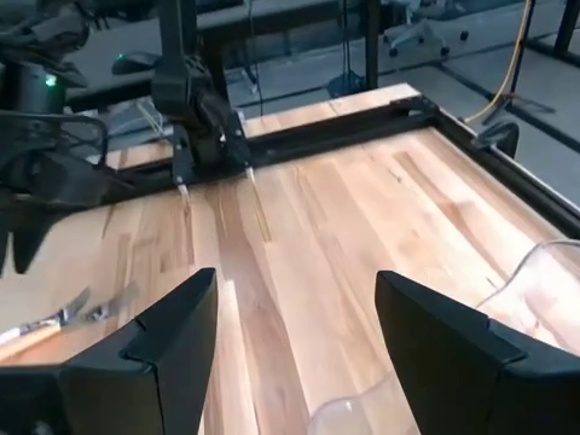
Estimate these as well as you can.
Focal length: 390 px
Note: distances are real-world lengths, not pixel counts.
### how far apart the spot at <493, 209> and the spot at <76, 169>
0.458m

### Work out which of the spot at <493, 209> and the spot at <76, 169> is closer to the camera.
the spot at <76, 169>

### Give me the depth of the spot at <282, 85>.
3.111m

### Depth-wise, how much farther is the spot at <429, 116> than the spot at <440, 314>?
0.568m

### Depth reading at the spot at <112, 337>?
0.064m

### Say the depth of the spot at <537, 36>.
3.128m

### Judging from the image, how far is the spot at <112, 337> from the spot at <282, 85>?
3.230m

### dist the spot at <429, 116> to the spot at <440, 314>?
0.629m

